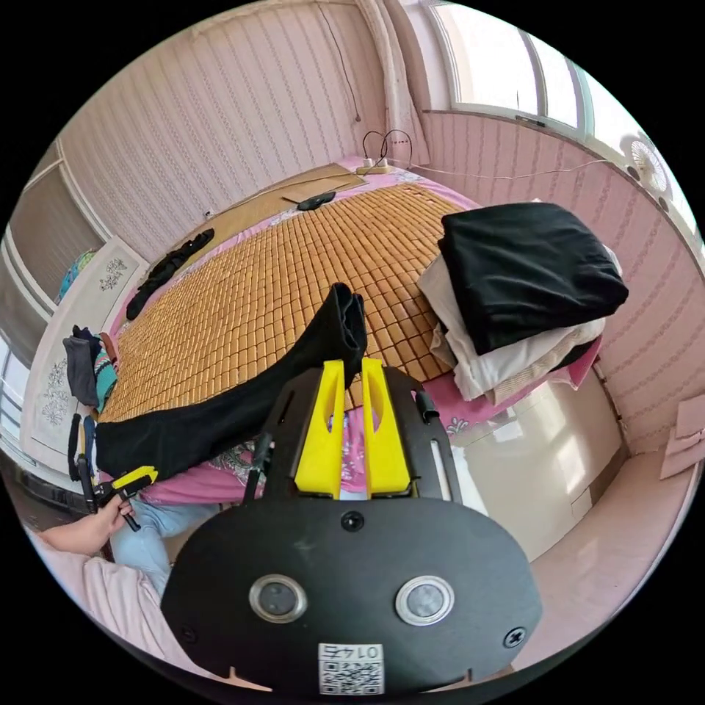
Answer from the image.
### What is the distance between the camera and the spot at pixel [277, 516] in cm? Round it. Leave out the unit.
4

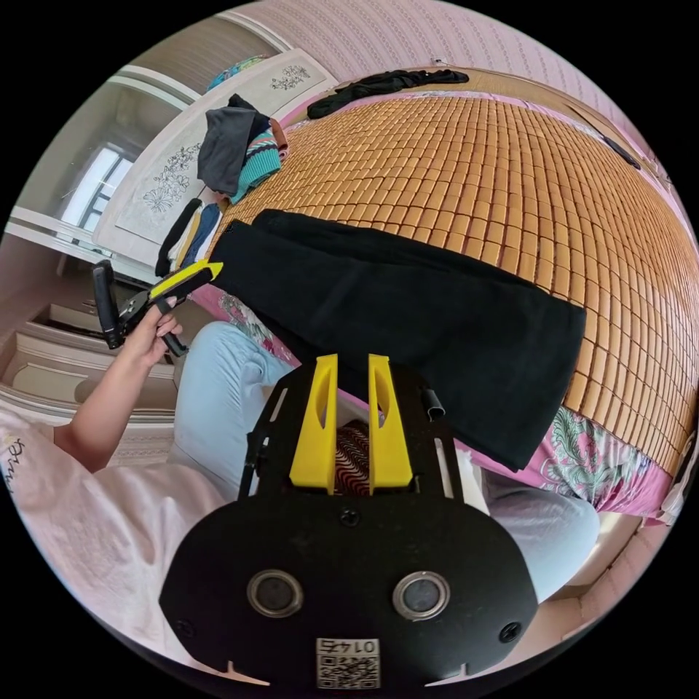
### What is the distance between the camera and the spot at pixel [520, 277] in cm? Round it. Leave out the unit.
16

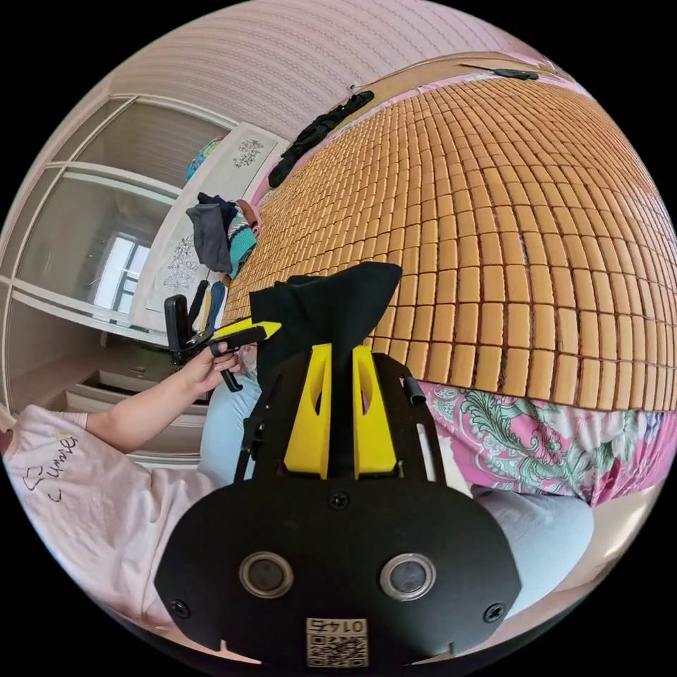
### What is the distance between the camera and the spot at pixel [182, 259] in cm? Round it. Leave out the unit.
84

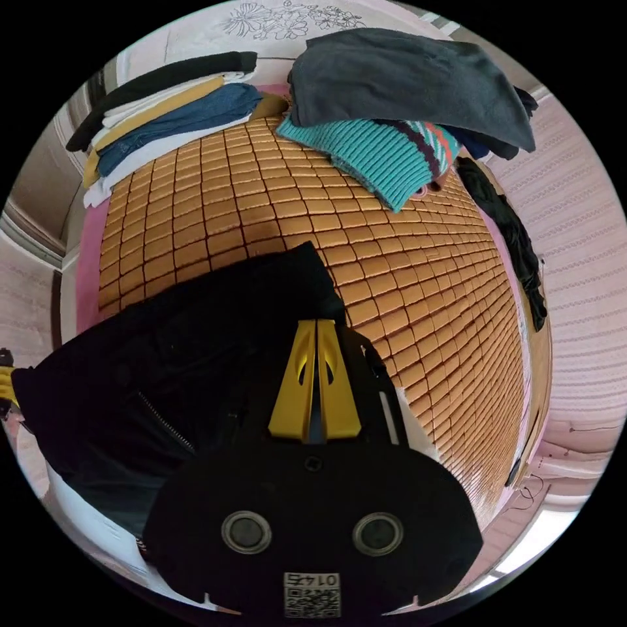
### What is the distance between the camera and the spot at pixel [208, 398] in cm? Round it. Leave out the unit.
12

